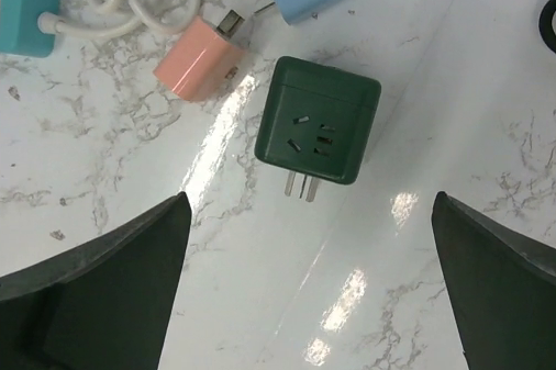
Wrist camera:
Trimming the picture strip by strip from its bottom, does the pink plug survive longer than the dark green cube plug adapter? -> Yes.
If the robot clears objects from right to left in the image, which does it pick first, the pink plug or the dark green cube plug adapter? -> The dark green cube plug adapter.
To guard the dark green cube plug adapter against a sideways collision with the pink plug, on which side of the dark green cube plug adapter should a bumper go, left or right? -> Left.
